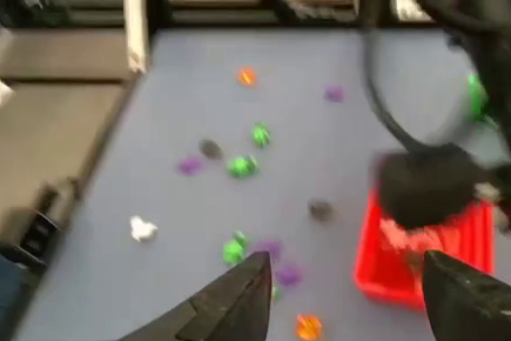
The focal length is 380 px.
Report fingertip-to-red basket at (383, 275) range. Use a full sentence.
The red basket at (383, 275) lies roughly 11.1 inches from the fingertips.
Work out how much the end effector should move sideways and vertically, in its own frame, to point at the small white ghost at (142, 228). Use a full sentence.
The sideways and vertical offset from the gripper's axis to the small white ghost at (142, 228) is 7.6 inches left and 4.3 inches down.
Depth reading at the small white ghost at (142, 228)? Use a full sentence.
The distance from the camera to the small white ghost at (142, 228) comes out to 16.4 inches.
